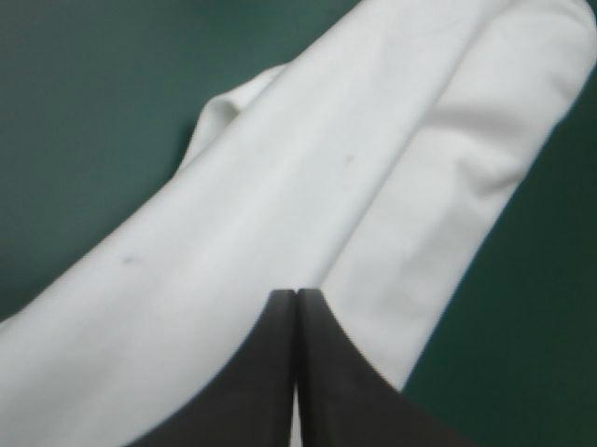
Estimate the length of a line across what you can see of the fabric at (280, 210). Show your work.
True size ≈ 14.9 cm
Edge pixels: (195, 131), (423, 343)
Apparent size = sqrt((423 - 195)^2 + (343 - 131)^2) = 311 px
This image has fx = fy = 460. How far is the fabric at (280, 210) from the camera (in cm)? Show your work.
Depth = focal length * true size / apparent size = 460 * 14.9 / 311 = 22.0 cm
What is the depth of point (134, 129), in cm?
17.9
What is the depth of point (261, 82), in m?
0.21
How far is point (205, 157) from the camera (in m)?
0.19
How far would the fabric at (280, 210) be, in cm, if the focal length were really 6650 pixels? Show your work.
Depth = focal length * true size / apparent size = 6650 * 14.9 / 311 = 318.6 cm
